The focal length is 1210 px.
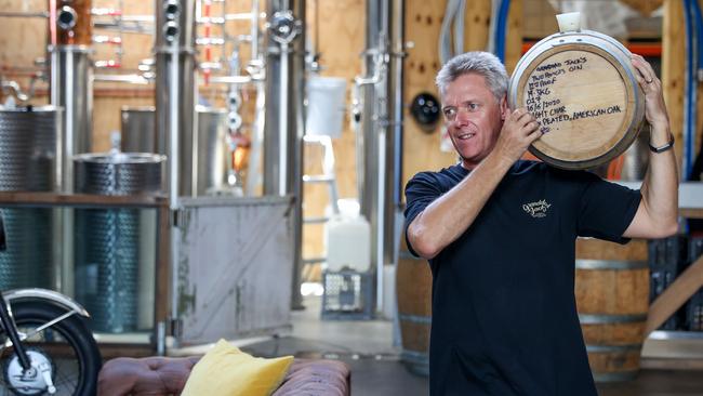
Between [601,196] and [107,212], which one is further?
[107,212]

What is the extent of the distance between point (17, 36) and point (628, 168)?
20.6ft

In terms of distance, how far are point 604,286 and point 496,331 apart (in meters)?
3.97

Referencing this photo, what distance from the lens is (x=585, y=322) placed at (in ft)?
21.3

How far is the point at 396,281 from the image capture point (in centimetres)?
694

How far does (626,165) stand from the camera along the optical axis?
10203 mm

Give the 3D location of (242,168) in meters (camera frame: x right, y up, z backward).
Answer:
(-0.99, 0.27, -11.10)

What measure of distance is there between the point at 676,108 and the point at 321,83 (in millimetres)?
2809

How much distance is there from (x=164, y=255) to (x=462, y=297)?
471 cm

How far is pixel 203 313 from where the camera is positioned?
7.51 metres

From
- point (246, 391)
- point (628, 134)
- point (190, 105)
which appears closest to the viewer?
point (628, 134)

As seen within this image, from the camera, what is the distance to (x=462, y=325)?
270 centimetres

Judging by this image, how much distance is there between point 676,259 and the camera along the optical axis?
769 cm

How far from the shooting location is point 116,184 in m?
7.33

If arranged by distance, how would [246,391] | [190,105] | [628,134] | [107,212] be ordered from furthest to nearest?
[190,105] > [107,212] > [246,391] > [628,134]

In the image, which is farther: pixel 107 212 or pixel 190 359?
pixel 107 212

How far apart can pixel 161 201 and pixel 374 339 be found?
1.82 meters

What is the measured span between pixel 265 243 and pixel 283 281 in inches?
12.0

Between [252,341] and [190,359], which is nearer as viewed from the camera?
[190,359]

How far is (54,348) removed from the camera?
17.8ft

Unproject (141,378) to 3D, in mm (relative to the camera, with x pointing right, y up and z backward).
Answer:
(-715, -612, -4125)

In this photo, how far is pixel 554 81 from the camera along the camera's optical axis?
265 cm

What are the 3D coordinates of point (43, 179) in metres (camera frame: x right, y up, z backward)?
(-1.93, 0.12, -7.62)
